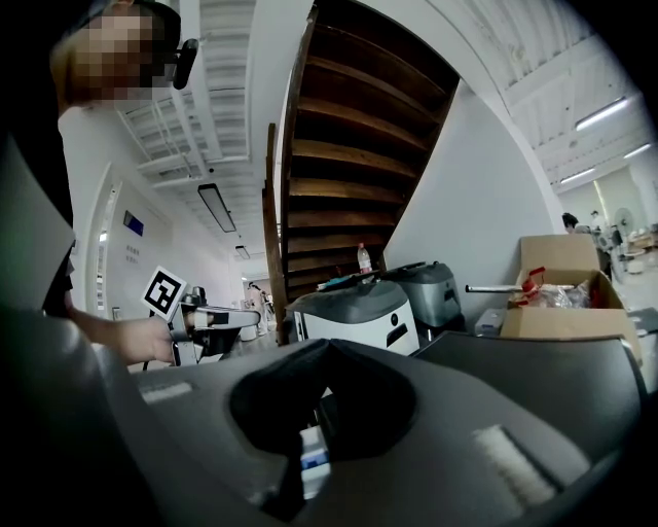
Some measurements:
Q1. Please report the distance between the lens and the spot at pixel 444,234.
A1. 1.23 m

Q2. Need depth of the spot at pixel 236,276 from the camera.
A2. 4.08 m

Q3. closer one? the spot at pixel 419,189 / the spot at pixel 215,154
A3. the spot at pixel 215,154

